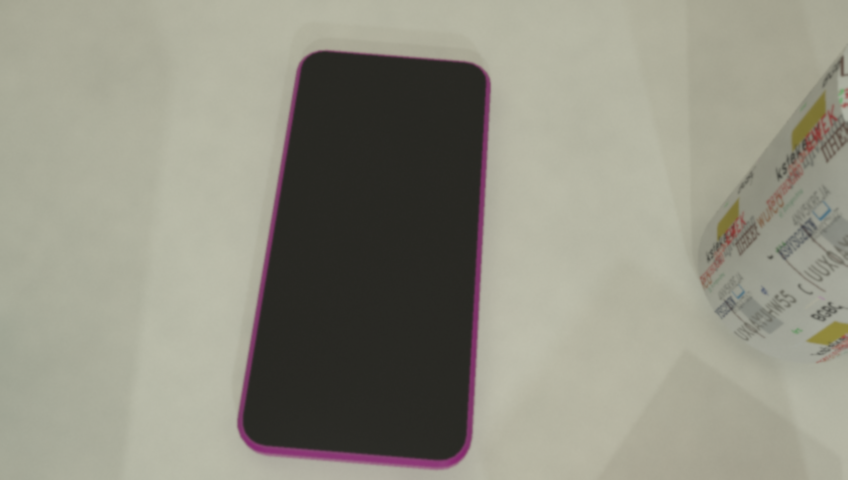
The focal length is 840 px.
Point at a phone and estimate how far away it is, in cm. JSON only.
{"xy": [372, 266], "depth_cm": 29.6}
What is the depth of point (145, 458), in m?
0.275
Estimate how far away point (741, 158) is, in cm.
32.8
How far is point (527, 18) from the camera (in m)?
0.354
